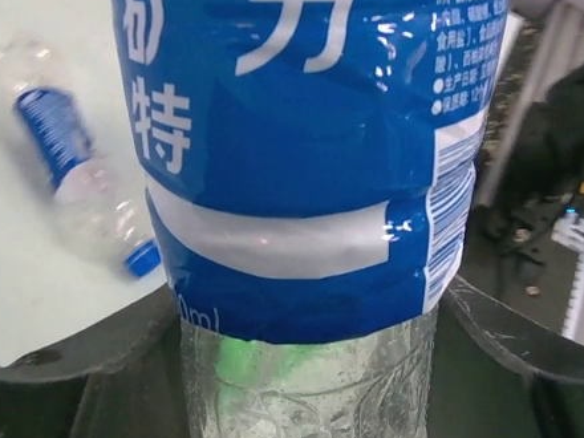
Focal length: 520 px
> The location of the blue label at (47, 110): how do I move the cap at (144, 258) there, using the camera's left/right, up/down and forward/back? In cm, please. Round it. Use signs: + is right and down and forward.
-7, -12, -1
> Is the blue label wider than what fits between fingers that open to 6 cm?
No
